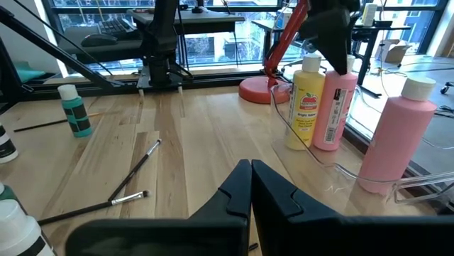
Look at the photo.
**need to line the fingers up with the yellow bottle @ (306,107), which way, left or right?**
right

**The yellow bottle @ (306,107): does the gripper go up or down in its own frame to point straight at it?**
down

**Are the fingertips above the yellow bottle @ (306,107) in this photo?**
no

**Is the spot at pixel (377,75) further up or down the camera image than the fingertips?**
up

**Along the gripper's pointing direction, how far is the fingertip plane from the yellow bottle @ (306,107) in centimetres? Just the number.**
26.6

